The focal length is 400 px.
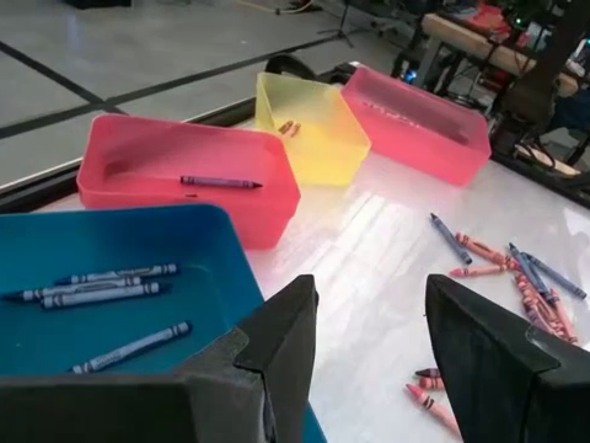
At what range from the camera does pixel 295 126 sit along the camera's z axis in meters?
0.606

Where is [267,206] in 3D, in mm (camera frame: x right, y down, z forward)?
(-25, -14, 377)

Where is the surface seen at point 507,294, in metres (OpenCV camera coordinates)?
(0.257, 0.089, 0.458)

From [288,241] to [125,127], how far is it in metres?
0.196

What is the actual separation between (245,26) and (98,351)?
3138mm

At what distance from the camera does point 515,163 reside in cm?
71.8

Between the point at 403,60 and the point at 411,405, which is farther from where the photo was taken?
the point at 403,60

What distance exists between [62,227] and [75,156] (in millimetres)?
1386

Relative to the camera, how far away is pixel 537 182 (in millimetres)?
713

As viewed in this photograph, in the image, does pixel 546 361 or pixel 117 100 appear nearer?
pixel 546 361

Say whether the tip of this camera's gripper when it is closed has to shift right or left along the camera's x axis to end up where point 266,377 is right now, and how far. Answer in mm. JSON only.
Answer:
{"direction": "left", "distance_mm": 25}

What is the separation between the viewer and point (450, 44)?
67.42 inches

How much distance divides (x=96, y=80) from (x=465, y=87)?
2.230 metres

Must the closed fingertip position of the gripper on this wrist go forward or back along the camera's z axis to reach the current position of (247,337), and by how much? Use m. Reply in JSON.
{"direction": "back", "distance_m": 0.037}

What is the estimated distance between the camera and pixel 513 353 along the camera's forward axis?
6.0 centimetres

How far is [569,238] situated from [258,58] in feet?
7.811

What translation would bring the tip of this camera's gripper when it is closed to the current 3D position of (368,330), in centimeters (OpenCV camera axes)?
(4.7, 8.1, 25.5)

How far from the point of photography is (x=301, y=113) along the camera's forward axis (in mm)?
617

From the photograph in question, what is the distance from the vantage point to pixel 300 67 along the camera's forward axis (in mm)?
707

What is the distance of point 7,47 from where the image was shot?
1.941 metres

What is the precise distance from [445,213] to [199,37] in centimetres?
250.1

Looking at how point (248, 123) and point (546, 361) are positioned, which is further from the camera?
point (248, 123)

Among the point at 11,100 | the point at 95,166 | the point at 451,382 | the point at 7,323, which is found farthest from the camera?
the point at 11,100

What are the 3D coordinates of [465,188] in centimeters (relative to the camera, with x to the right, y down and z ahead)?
(28.2, -5.4, 63.3)

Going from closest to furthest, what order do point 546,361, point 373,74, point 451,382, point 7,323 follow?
point 546,361 → point 451,382 → point 7,323 → point 373,74

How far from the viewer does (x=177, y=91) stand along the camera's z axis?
6.593 feet

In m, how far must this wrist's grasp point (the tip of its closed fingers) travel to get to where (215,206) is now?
0.247
